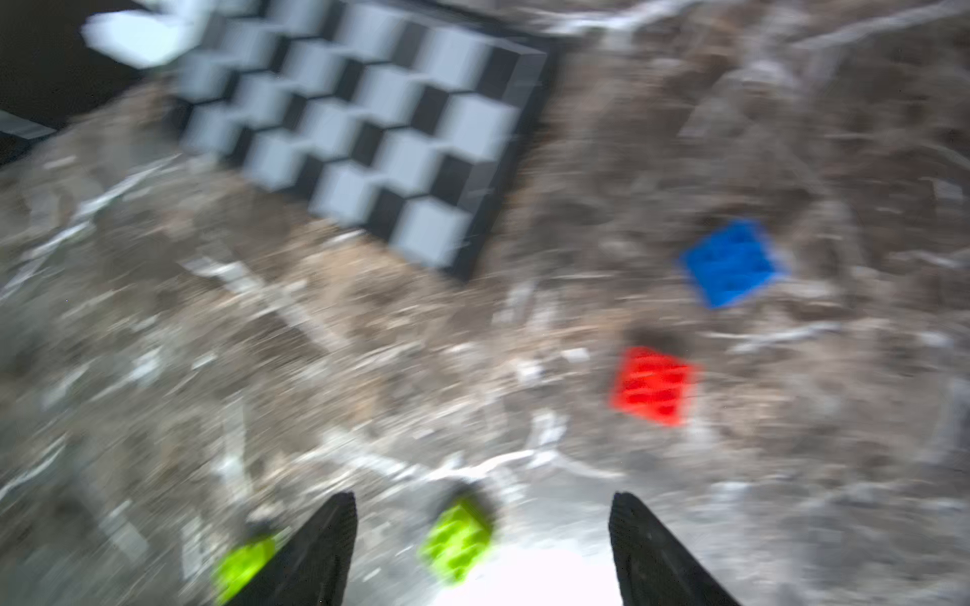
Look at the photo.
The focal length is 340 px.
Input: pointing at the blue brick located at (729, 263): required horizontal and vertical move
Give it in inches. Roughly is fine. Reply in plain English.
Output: For the TCP to aim directly at the blue brick located at (729, 263), the required in-plane correction is 5 in right and 1 in up.
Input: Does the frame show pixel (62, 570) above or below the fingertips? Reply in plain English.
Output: In the frame, pixel (62, 570) is below the fingertips.
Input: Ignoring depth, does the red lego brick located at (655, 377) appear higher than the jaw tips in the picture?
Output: Yes.
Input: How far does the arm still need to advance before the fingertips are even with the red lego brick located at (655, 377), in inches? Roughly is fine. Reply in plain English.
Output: Only counting the approach direction, the red lego brick located at (655, 377) is forward of the fingertip plane by 3 in.
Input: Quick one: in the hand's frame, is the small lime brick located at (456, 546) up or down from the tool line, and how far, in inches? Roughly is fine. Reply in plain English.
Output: To bring the jaws onto the small lime brick located at (456, 546) vertically in the wrist view, the gripper should travel 4 in down.
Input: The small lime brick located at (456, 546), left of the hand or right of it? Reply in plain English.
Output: Relative to the gripper, the small lime brick located at (456, 546) is on the left.
